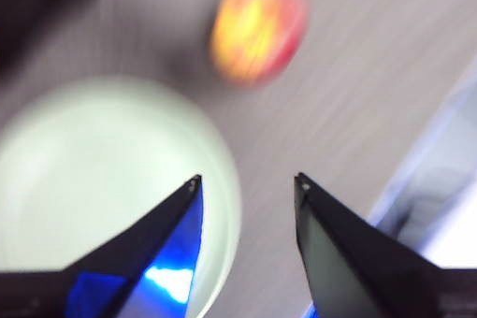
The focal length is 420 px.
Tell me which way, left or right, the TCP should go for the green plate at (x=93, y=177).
left
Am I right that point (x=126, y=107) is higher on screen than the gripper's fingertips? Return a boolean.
True.
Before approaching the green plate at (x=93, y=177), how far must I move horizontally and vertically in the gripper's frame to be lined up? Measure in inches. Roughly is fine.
The gripper should go 5 in to the left and 4 in down.
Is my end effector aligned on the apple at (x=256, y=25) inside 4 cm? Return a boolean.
true
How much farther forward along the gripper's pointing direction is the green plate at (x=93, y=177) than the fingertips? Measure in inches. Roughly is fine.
About 8 in, forward only.
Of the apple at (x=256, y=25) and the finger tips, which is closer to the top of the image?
The apple at (x=256, y=25) is closer to the top edge than the finger tips.
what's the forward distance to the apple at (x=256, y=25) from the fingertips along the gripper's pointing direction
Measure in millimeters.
Around 207 mm to go.
